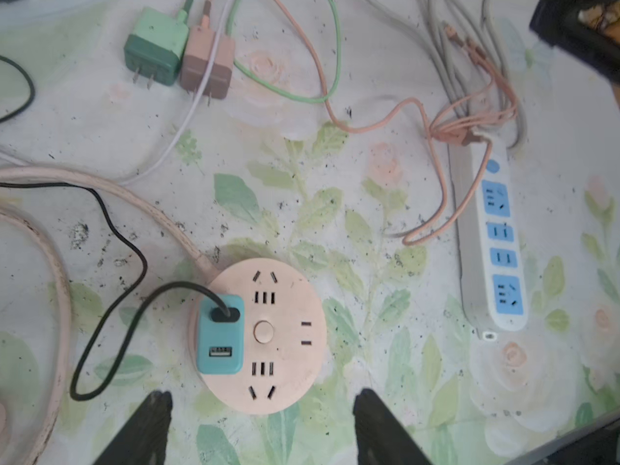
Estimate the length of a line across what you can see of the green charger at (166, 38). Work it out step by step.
True size ≈ 4.3 cm
Opposite edges: (130, 34), (186, 41)
Size in pixels = √((186 − 130)² + (41 − 34)²) = 56 px
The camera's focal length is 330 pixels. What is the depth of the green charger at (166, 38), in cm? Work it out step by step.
Distance = focal length × true size ÷ size in pixels = 330 × 4.3 ÷ 56 = 25.3 cm
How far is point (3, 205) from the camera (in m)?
0.233
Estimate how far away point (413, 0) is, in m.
0.414
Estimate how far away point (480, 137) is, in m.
0.288
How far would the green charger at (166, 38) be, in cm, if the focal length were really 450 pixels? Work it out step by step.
Distance = focal length × true size ÷ size in pixels = 450 × 4.3 ÷ 56 = 34.6 cm
